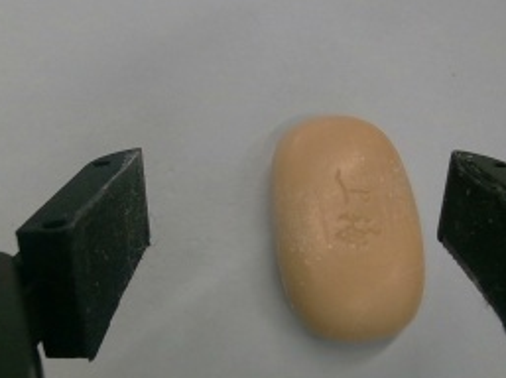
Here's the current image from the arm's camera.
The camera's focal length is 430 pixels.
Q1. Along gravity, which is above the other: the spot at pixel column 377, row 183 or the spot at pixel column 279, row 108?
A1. spot at pixel column 377, row 183

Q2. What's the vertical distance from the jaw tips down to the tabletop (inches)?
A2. 3.1

